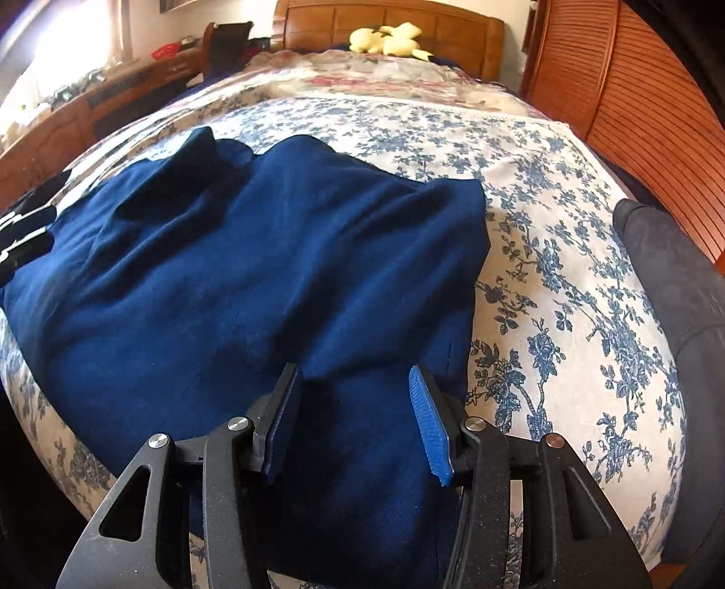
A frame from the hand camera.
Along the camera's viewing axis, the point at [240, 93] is 492 millimeters out.
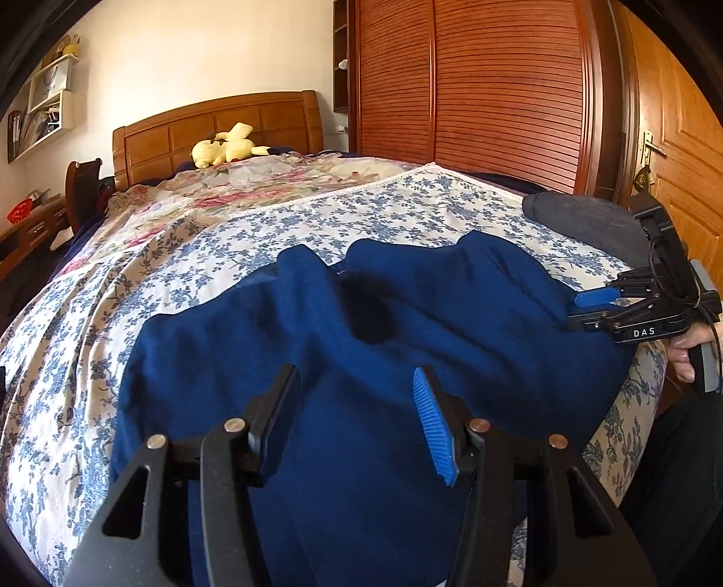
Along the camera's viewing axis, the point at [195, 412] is 162 millimeters out.
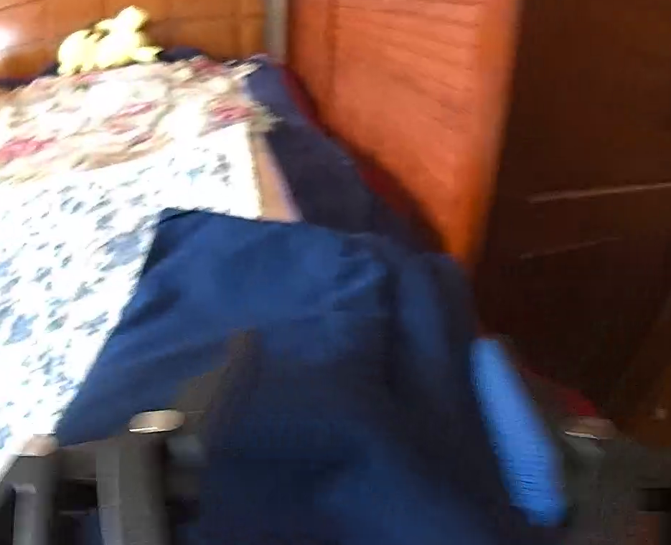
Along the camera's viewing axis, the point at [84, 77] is 1424 millimeters out.
